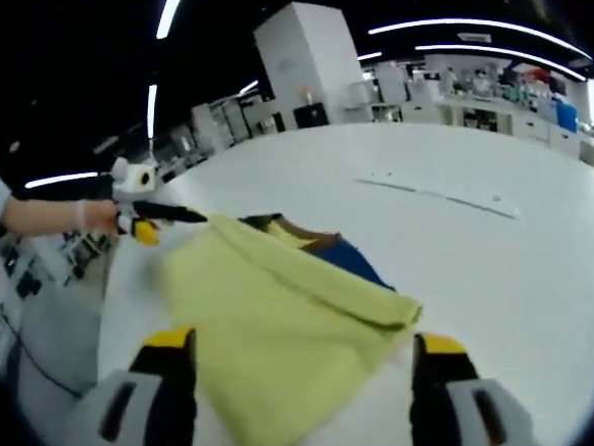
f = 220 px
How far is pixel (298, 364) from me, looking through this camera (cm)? 13.6
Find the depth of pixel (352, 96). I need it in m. 2.239
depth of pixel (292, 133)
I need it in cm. 130.9
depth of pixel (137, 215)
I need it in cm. 30.1
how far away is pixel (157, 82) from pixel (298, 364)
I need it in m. 5.453
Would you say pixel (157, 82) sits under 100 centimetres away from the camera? No.
